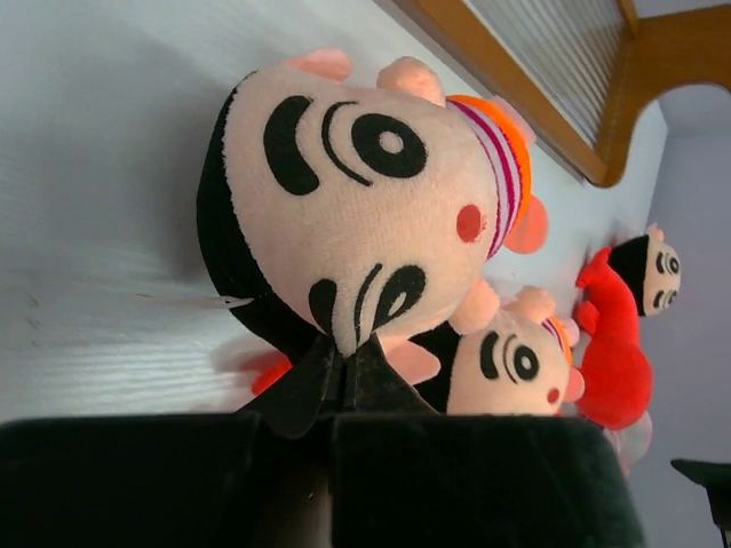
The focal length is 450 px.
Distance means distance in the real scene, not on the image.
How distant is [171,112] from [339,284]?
0.363 feet

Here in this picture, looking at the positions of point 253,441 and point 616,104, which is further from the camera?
point 616,104

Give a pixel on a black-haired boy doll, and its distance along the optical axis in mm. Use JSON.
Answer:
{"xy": [365, 195], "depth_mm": 116}

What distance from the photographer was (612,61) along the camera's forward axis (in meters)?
0.507

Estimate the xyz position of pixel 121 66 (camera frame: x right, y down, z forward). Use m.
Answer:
(-0.085, -0.073, 0.157)

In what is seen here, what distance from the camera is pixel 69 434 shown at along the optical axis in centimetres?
3.3

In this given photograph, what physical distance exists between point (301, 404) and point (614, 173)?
528mm

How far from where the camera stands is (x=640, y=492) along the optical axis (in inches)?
32.35

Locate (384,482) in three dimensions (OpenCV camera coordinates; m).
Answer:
(0.001, 0.014, 0.031)

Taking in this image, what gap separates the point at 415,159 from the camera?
0.122 m

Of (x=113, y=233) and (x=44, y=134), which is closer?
(x=44, y=134)

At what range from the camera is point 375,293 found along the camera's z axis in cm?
11.7

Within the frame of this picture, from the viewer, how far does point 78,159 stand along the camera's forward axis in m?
0.153

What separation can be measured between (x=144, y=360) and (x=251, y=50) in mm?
137

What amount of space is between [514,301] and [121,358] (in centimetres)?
26.9

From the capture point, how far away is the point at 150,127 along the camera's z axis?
6.60 inches

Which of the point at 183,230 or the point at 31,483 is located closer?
the point at 31,483

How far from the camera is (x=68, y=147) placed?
15.0 centimetres

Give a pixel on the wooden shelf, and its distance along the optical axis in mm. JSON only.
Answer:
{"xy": [537, 103], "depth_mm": 348}
